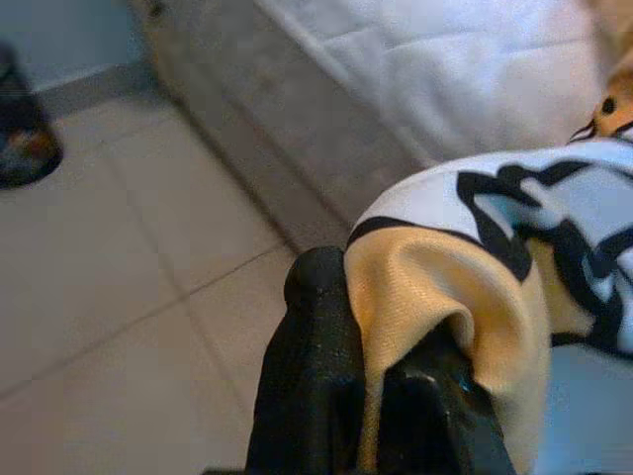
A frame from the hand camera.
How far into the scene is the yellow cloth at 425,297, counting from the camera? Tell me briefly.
The camera sees the yellow cloth at 425,297 at a depth of 0.063 m.
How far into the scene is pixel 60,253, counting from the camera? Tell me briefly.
The camera sees pixel 60,253 at a depth of 0.863 m.
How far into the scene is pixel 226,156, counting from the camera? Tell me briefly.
The camera sees pixel 226,156 at a depth of 0.996 m.
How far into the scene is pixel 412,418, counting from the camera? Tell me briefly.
The camera sees pixel 412,418 at a depth of 0.059 m.
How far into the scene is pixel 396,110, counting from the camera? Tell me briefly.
The camera sees pixel 396,110 at a depth of 0.406 m.
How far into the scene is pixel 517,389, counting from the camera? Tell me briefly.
The camera sees pixel 517,389 at a depth of 0.064 m.
